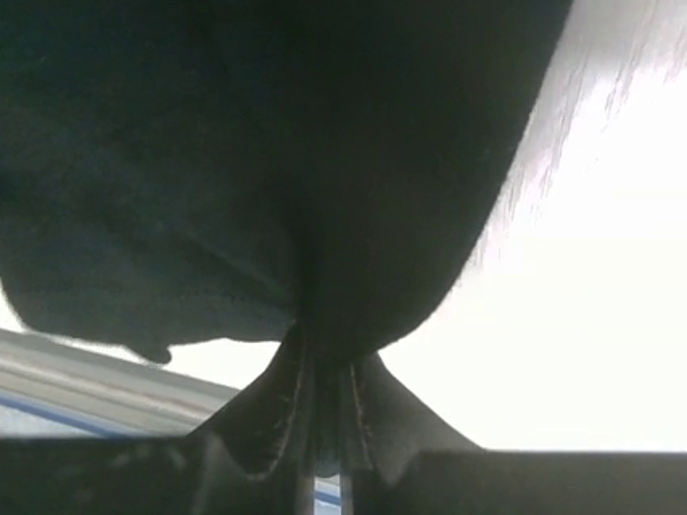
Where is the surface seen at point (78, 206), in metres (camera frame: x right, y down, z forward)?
(-0.064, -0.012, 0.150)

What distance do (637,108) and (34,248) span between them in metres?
0.15

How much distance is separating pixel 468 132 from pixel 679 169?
0.03m

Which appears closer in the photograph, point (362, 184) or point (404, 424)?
point (404, 424)

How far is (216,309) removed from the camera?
0.542 feet

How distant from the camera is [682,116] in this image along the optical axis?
0.09 m

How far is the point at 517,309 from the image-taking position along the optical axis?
14.4 cm

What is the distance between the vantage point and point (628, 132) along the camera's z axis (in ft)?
0.31

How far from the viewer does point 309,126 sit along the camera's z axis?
0.11 meters

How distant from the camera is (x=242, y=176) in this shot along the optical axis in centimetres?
12.5

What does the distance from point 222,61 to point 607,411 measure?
13.2cm

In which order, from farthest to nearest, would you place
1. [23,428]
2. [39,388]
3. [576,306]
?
1. [23,428]
2. [39,388]
3. [576,306]

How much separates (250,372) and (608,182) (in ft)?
0.50

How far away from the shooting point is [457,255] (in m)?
0.13

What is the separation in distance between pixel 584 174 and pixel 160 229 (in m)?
0.09

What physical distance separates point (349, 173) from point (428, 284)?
1.35 inches

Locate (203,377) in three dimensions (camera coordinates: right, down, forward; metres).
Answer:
(-0.053, 0.046, 0.238)

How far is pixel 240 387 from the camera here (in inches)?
9.44

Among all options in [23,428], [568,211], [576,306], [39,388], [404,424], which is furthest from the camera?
[23,428]

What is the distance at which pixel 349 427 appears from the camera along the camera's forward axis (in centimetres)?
8.3

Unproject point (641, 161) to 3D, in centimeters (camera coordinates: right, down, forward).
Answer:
(4.6, -1.5, 9.8)

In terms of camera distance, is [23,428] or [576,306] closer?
[576,306]

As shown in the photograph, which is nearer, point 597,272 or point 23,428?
point 597,272
